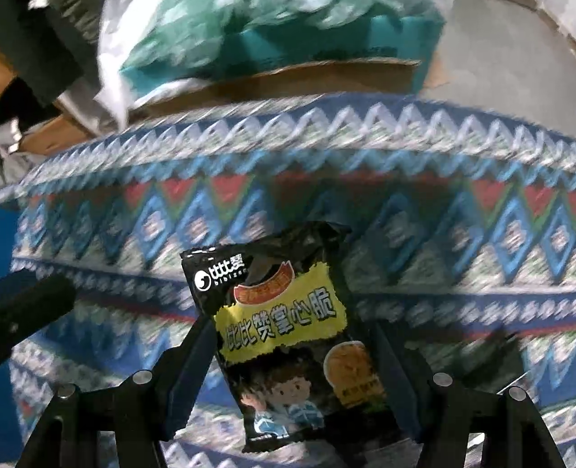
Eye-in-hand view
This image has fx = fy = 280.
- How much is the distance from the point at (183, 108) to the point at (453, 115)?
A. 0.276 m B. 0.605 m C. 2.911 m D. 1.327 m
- A
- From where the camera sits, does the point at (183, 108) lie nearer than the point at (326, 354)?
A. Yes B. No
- B
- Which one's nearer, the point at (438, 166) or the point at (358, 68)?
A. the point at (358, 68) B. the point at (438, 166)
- B
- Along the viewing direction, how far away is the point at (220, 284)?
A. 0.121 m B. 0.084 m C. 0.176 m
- A
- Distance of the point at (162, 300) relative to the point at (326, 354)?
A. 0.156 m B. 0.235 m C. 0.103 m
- C
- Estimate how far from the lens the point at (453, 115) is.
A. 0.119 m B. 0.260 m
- A
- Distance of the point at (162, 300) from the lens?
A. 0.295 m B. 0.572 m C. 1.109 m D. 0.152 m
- D
